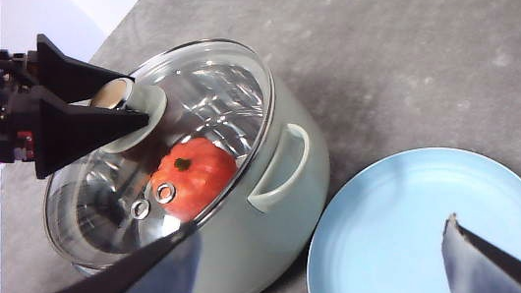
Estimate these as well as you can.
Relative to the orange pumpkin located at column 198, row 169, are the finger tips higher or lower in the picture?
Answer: Lower
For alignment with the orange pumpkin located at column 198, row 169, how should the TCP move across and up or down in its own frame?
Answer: Left by 4.4 in, then down by 3.6 in
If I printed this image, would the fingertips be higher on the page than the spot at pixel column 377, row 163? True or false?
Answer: False
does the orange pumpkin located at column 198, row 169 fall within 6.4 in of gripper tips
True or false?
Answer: False
